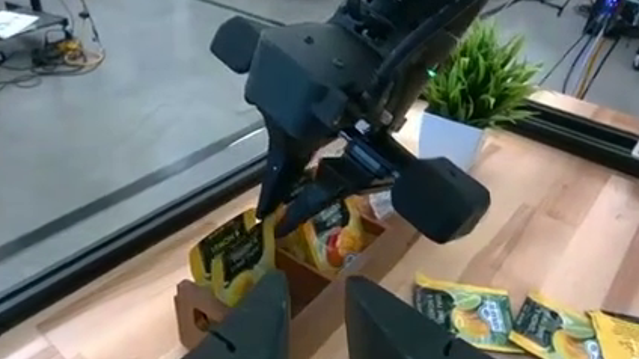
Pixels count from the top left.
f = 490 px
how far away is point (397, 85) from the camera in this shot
The camera is 25.8 centimeters from point (397, 85).
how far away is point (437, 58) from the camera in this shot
The camera is 26.6 centimeters from point (437, 58).
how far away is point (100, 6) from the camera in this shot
The camera is 358.7 centimeters from point (100, 6).
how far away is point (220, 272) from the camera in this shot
The camera is 31.1 centimeters from point (220, 272).
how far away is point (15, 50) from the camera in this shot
The camera is 277.0 centimeters from point (15, 50).
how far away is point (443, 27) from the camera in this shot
The camera is 25.2 centimeters from point (443, 27).
